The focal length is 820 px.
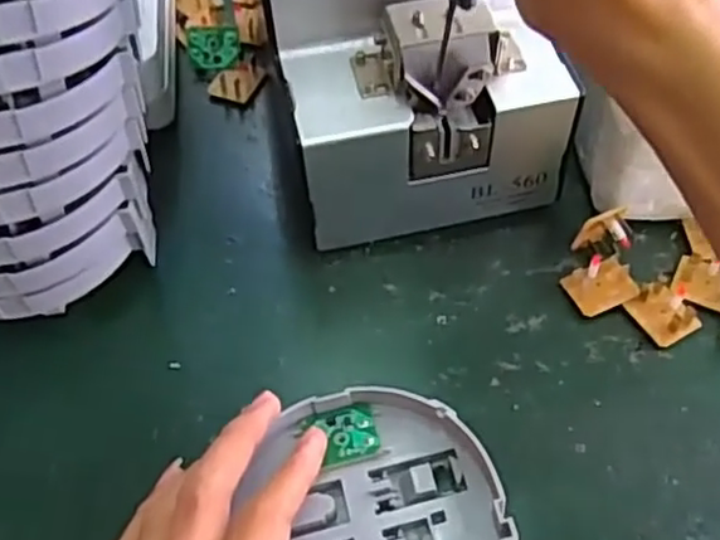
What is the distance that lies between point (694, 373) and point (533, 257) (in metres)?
0.092

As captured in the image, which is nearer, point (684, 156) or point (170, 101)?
point (684, 156)

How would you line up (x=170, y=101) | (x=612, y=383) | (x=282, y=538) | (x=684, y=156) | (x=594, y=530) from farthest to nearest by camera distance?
(x=170, y=101)
(x=612, y=383)
(x=594, y=530)
(x=282, y=538)
(x=684, y=156)

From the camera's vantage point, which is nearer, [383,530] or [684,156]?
[684,156]

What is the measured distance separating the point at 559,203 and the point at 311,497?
0.653 feet

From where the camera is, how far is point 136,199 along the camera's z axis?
0.372 m

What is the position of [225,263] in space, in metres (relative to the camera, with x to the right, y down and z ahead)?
(-0.064, -0.003, 0.399)

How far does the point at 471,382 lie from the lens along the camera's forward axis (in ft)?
1.164

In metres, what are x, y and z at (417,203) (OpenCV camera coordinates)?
(0.027, -0.031, 0.386)

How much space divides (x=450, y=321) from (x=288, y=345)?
0.074 metres

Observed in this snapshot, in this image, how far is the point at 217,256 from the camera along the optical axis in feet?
1.315

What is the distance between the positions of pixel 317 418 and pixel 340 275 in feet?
0.274

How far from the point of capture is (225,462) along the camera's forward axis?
29.9cm

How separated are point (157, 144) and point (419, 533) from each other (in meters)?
0.251

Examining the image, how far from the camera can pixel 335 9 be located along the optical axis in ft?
1.189

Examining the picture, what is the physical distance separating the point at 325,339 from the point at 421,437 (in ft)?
0.230

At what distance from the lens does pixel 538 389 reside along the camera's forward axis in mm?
352

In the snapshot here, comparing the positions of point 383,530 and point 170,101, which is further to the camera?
point 170,101

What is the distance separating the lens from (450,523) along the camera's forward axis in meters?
0.305

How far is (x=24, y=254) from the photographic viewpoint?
34.5cm

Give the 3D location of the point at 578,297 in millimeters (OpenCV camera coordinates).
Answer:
(101, 13, 373)

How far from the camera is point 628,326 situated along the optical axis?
14.41 inches

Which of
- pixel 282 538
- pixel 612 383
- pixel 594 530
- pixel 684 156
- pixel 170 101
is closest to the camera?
pixel 684 156
